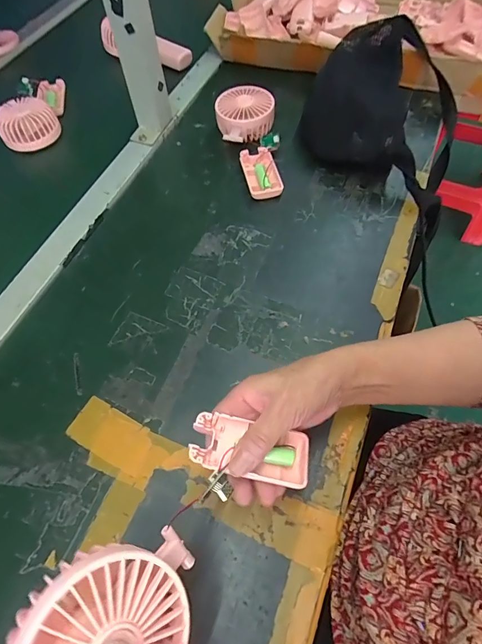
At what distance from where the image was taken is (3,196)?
756 millimetres

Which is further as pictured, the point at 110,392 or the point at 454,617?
the point at 110,392

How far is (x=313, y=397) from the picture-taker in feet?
0.95

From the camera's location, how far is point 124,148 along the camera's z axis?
0.59 m

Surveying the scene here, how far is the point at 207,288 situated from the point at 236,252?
0.06m

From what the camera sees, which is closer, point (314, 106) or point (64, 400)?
point (64, 400)

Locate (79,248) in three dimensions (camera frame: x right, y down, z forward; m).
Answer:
(-0.210, -0.095, 0.498)

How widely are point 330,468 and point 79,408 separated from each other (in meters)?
0.26

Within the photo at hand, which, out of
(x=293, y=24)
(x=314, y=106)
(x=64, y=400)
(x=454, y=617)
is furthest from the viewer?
(x=293, y=24)

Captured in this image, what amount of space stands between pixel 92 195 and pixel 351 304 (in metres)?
0.39

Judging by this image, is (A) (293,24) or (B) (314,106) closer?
(B) (314,106)

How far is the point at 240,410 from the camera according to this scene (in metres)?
0.31

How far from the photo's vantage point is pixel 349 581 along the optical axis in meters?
0.38

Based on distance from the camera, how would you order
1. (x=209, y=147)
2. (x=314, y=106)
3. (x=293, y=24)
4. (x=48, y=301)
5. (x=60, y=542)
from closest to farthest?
(x=60, y=542) → (x=48, y=301) → (x=314, y=106) → (x=209, y=147) → (x=293, y=24)

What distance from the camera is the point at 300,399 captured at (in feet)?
0.94

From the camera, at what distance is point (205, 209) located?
52.6 cm

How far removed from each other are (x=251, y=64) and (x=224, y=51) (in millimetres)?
53

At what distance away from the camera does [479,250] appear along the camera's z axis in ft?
4.69

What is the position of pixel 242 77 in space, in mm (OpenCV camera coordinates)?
(3, -440, 692)

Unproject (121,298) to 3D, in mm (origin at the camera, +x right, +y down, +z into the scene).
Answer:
(-144, -28, 460)

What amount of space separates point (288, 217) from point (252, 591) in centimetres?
41.1

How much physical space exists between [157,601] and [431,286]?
52.78 inches

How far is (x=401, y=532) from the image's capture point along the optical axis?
31.7 centimetres
